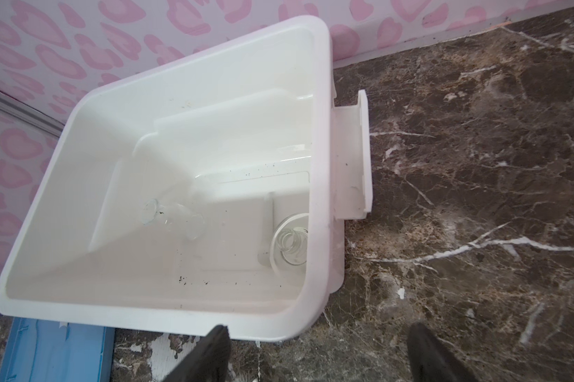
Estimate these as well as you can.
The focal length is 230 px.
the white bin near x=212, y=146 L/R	left
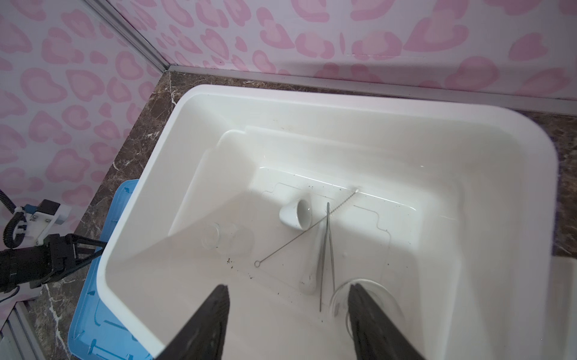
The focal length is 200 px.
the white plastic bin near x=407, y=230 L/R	right
